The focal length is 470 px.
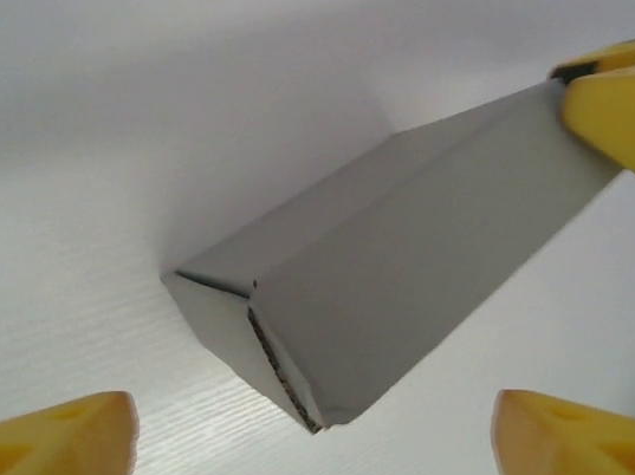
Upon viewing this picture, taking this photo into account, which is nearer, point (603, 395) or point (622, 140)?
point (622, 140)

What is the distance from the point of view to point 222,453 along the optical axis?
0.713 ft

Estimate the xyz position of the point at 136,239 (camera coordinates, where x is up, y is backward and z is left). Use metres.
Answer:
(-0.001, -0.196, 0.078)

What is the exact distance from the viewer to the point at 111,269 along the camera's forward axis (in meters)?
0.19

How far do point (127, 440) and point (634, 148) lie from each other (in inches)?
5.96

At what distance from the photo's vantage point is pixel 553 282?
0.35 meters

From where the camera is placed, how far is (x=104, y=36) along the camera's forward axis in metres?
0.19

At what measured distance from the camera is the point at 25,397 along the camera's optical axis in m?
0.17

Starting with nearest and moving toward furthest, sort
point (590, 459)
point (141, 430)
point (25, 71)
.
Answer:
point (590, 459)
point (25, 71)
point (141, 430)

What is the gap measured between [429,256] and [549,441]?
58mm

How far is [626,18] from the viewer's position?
0.40m

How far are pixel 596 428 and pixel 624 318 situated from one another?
396 millimetres

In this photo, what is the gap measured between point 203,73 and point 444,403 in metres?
0.24

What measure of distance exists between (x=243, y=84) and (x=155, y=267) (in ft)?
0.31

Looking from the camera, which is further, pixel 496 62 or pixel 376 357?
pixel 496 62

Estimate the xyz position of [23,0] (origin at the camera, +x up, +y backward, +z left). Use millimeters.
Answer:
(91, -173, 113)

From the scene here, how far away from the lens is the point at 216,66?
214 millimetres

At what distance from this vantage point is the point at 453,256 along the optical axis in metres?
0.13

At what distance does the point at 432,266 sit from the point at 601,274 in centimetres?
32.8

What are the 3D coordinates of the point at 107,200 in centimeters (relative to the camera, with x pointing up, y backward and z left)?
(1.6, -18.9, 8.8)

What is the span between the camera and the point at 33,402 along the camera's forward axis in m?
0.18

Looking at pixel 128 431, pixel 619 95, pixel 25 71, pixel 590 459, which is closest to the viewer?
pixel 590 459

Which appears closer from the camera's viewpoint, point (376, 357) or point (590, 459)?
point (590, 459)
